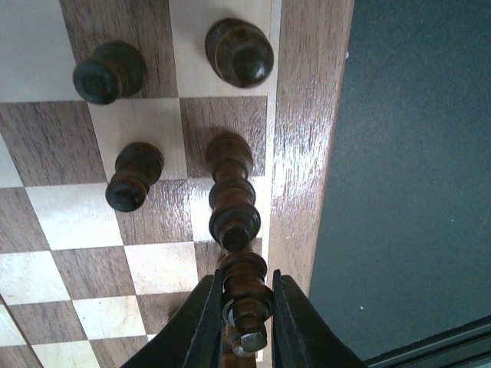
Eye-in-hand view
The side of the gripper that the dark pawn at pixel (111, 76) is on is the left.
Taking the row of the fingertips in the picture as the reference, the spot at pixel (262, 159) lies above it.
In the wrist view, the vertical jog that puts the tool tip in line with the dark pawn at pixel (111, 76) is 0.064m up.
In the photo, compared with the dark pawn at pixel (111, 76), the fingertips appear lower.
